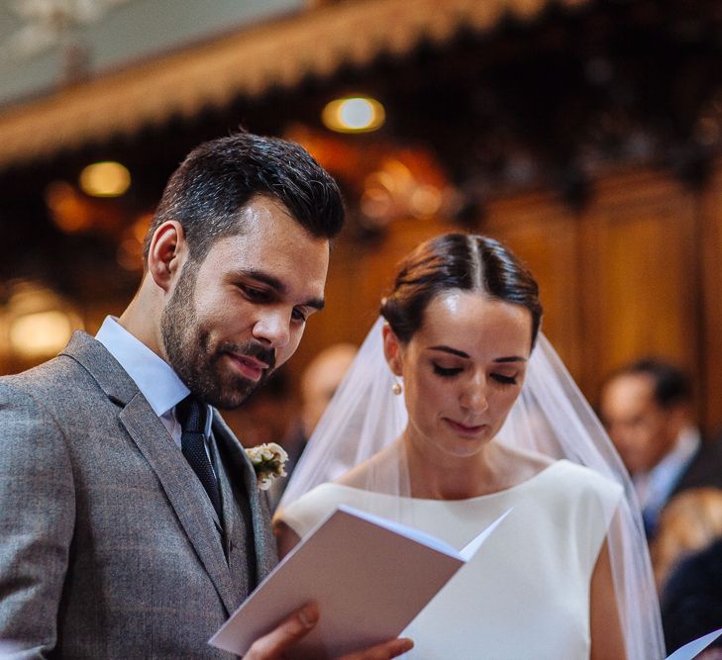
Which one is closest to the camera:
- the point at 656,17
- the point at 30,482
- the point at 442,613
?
the point at 30,482

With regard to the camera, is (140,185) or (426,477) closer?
(426,477)

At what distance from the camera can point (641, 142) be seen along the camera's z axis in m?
5.57

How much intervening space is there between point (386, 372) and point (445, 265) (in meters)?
0.44

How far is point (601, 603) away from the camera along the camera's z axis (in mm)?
2447

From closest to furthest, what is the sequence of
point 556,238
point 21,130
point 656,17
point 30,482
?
point 30,482 < point 656,17 < point 556,238 < point 21,130

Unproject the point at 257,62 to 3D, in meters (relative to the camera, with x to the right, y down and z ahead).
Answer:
(-0.57, -1.49, 5.88)

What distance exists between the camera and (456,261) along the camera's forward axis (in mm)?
2457

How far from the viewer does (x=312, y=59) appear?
18.5 ft

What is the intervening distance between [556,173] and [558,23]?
1.03 meters

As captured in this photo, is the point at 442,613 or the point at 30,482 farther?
the point at 442,613

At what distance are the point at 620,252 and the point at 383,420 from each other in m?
3.24

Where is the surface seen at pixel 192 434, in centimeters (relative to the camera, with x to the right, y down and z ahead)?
(-30, 19, 187)

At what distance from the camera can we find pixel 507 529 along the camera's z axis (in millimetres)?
2531

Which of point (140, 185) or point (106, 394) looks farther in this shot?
point (140, 185)

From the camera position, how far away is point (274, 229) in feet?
5.91

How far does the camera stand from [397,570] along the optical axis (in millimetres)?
1635

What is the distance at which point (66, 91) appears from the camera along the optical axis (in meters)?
7.12

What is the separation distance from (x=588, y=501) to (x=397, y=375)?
552 mm

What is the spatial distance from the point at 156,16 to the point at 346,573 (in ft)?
21.1

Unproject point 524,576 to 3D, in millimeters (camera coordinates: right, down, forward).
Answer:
(384, 580, 2486)

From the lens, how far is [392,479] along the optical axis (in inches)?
99.9

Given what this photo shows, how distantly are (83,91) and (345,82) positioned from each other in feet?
6.85
